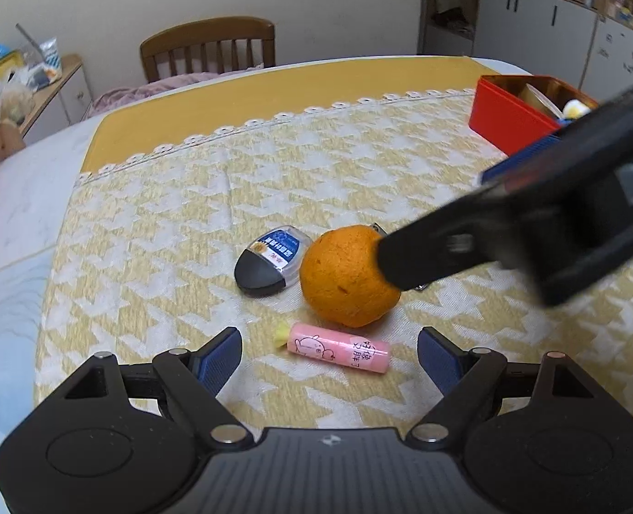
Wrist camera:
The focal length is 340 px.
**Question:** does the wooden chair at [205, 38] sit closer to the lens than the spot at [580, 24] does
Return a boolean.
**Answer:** true

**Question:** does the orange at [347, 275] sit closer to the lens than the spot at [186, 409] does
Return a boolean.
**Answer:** false

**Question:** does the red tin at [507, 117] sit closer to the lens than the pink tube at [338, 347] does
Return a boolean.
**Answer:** false

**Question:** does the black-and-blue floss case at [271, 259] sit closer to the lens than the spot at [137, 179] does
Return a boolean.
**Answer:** true

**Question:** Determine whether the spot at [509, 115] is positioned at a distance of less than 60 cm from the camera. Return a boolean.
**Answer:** true

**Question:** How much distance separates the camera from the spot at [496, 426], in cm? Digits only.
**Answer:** 5.5

